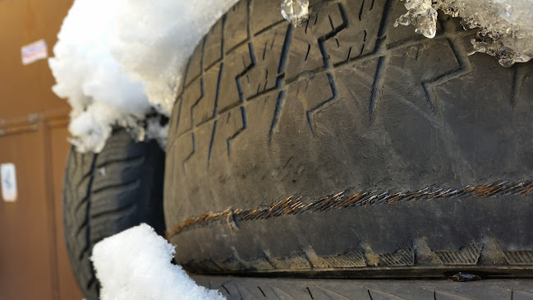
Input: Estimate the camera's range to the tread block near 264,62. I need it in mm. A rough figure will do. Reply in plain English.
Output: The scene depth at the tread block near 264,62 is 326 mm.
